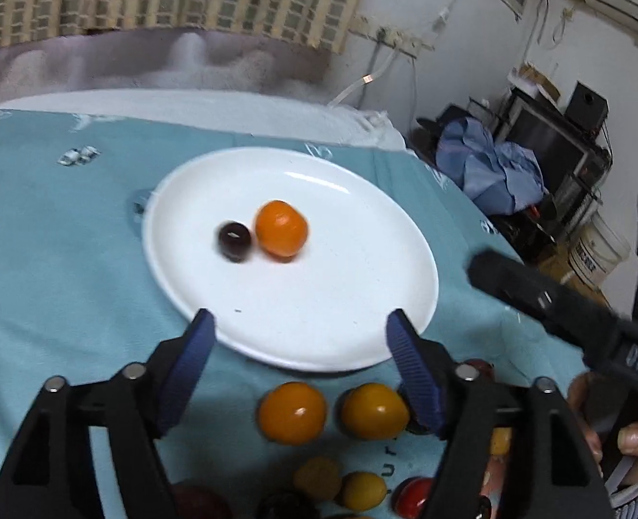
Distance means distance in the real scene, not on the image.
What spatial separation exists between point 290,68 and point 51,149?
0.887 m

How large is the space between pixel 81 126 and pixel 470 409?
48.6 cm

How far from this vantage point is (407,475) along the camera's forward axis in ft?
0.501

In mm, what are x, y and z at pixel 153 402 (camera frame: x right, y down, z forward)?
(-42, 39, 63)

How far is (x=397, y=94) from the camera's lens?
1100 millimetres

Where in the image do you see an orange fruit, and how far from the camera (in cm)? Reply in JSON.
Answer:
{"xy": [281, 229], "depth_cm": 21.9}

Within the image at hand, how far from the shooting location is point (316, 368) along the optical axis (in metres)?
0.160

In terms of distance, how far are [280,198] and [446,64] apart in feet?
4.125

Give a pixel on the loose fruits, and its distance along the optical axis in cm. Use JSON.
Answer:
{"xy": [319, 478], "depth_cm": 12.8}

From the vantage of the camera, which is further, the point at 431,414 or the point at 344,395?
the point at 344,395

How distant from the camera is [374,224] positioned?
316mm

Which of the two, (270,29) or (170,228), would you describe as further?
(270,29)

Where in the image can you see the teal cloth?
(34,267)

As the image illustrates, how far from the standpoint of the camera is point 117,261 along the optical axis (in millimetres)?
191

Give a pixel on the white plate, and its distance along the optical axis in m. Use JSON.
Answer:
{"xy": [348, 315], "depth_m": 0.230}

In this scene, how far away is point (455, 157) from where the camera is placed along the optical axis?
962 millimetres

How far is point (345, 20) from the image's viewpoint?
0.697 metres

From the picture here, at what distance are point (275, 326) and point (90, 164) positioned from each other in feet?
0.871

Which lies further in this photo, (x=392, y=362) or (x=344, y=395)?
(x=392, y=362)

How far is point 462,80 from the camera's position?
1114mm

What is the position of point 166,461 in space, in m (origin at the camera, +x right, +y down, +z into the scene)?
(-0.081, 0.115, 0.120)

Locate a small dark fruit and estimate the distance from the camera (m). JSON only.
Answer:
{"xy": [233, 241], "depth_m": 0.216}
